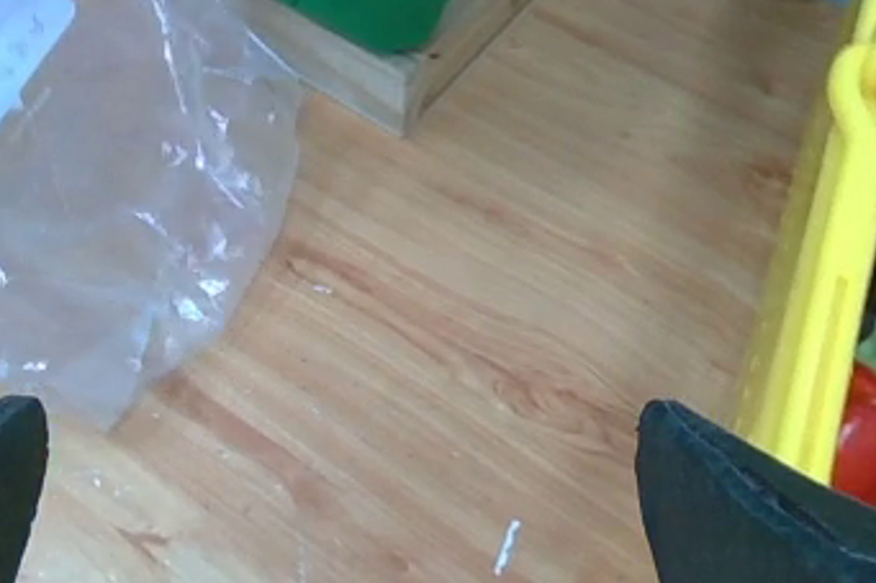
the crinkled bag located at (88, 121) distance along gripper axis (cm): 32.5
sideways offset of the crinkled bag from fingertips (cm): left: 14.6
